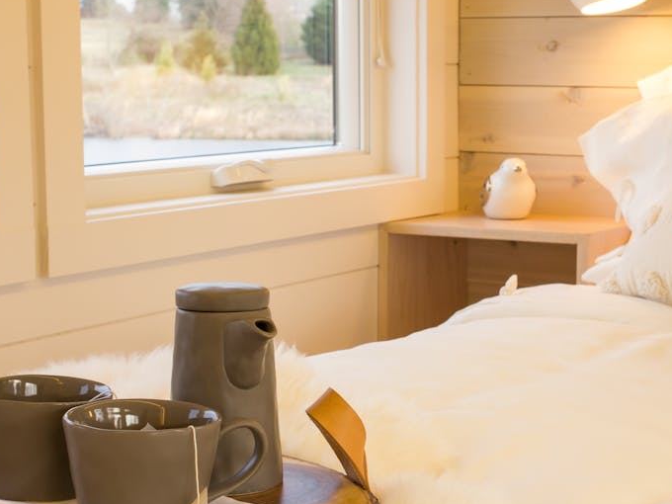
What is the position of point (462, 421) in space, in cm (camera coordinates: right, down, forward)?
(13, 18, 126)

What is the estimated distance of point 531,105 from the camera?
276 centimetres

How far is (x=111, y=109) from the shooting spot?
2.25 meters

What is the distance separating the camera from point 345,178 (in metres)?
2.73

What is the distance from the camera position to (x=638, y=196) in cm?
211

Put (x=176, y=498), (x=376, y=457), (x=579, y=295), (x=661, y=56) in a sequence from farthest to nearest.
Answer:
1. (x=661, y=56)
2. (x=579, y=295)
3. (x=376, y=457)
4. (x=176, y=498)

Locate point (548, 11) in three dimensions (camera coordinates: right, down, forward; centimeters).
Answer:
(48, -55, 270)

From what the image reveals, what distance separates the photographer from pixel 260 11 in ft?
8.44

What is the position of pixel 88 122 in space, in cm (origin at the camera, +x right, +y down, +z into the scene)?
(-45, -24, 220)

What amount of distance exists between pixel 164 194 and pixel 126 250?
268 millimetres

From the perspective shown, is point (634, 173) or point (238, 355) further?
point (634, 173)

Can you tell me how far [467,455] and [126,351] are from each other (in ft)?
3.49

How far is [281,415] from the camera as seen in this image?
3.62 ft

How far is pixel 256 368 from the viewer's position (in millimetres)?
894

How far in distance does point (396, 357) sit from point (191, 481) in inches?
32.2

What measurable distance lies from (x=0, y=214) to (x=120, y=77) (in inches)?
20.5

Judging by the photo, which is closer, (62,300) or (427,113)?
(62,300)

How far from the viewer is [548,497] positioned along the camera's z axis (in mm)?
1042

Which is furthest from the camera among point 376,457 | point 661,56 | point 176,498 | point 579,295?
point 661,56

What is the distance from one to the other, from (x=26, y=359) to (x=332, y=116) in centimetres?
110

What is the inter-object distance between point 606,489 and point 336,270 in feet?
5.06

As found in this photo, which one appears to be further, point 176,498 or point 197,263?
point 197,263

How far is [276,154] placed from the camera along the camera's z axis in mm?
2613
